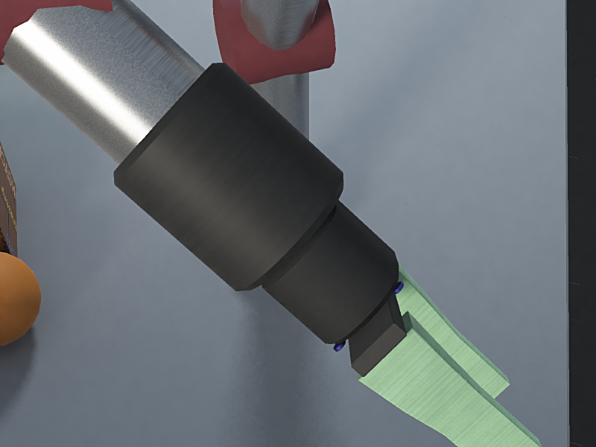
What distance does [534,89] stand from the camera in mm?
841

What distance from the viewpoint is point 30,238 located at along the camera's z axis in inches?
28.96

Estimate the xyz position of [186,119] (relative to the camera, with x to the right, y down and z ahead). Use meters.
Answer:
(-0.035, -0.033, 0.298)

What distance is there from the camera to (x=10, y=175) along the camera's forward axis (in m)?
0.76

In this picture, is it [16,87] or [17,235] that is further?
[16,87]

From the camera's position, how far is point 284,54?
22.30 inches

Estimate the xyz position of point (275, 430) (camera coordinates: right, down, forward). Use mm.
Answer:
(-15, 137, 626)

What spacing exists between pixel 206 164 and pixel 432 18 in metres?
0.65

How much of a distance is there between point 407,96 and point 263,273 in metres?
0.55

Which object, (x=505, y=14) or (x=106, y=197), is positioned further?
(x=505, y=14)

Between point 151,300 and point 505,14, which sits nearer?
point 151,300

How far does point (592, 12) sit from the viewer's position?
2.18 m

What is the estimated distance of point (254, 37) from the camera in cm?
55.7

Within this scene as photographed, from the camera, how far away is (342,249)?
1.025 ft

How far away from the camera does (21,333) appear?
2.147 feet

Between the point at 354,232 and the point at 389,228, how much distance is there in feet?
1.39

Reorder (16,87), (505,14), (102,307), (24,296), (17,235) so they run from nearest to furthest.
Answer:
(24,296) < (102,307) < (17,235) < (16,87) < (505,14)

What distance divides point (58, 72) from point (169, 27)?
622mm

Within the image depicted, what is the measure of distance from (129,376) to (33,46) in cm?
39.3

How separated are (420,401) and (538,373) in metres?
0.37

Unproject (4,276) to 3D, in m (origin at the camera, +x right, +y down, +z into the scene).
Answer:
(-0.197, 0.036, 0.638)

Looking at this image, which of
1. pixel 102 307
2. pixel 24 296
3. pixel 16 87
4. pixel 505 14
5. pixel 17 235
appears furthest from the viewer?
pixel 505 14

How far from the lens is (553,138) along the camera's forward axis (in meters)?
0.80
